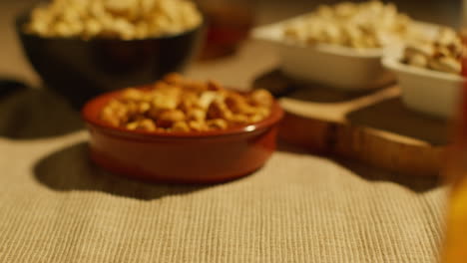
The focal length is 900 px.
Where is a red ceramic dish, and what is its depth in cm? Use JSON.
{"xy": [180, 149], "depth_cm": 54.0}
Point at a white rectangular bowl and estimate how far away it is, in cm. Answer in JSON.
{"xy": [327, 61], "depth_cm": 64.9}
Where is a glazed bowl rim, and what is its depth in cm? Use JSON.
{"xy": [105, 127], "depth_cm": 55.0}
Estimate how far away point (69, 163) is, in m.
0.590
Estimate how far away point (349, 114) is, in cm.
61.6
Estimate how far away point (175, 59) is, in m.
0.658
